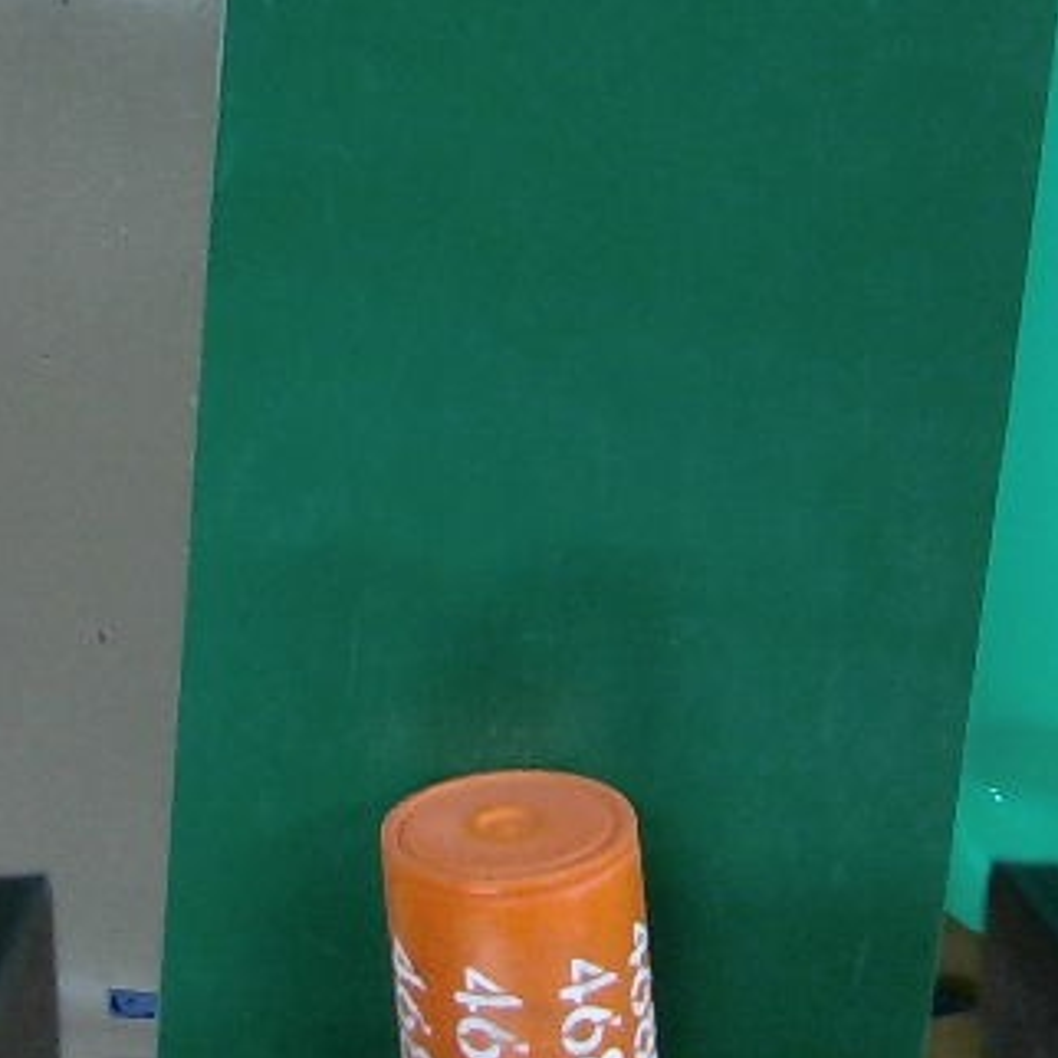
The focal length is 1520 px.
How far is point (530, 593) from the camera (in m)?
0.281
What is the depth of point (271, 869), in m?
0.287
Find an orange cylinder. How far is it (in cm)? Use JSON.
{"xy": [510, 865], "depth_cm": 24.6}
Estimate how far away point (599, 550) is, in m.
0.280
